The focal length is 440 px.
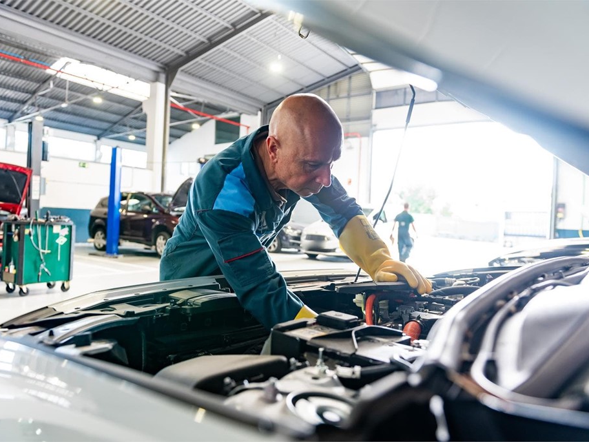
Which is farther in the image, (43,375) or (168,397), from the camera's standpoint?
(43,375)

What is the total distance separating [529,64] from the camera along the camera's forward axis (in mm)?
734

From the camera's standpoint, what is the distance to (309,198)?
6.93ft

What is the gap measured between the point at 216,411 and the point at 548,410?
43 cm

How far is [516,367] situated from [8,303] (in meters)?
5.04

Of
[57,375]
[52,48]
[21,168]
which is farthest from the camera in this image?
[52,48]

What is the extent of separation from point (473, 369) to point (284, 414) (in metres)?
0.29

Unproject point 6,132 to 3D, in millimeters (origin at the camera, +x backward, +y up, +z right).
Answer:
(-16312, 3281, -10714)

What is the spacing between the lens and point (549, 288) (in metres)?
1.02

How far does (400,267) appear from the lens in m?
1.73

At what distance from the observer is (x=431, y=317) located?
4.82ft

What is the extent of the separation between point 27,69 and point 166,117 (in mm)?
4689

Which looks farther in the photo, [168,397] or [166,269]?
[166,269]

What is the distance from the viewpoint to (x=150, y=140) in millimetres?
11656

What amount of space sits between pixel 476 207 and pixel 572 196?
1722 centimetres

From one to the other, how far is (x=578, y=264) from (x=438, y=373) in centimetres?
126

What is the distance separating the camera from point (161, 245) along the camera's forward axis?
8.26m

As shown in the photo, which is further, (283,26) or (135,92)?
(135,92)

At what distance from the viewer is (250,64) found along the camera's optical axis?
12106mm

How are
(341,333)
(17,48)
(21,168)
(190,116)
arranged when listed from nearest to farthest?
1. (341,333)
2. (21,168)
3. (17,48)
4. (190,116)

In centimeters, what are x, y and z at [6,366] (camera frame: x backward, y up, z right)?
(-99, -33, -65)

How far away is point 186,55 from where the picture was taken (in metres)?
11.3

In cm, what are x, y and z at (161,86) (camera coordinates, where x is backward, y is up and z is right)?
(-1164, 355, -351)
